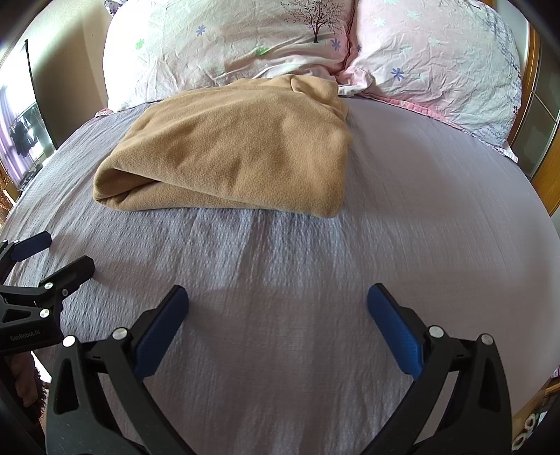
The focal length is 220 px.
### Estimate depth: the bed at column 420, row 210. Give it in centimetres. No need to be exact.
15

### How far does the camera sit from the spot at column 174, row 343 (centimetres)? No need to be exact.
9

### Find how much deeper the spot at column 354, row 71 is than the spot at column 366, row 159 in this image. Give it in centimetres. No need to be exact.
9

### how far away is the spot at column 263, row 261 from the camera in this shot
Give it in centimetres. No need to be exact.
13

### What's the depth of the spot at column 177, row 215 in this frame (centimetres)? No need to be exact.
15

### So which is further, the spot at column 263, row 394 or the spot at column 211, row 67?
spot at column 211, row 67

